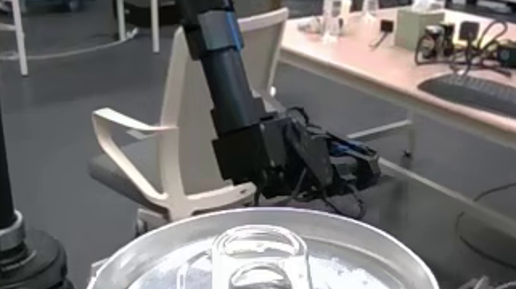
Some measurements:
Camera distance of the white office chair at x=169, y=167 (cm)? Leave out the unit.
173.9
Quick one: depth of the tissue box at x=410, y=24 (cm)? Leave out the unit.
213.7
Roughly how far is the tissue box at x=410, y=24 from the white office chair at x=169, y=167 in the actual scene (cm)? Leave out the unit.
98.2
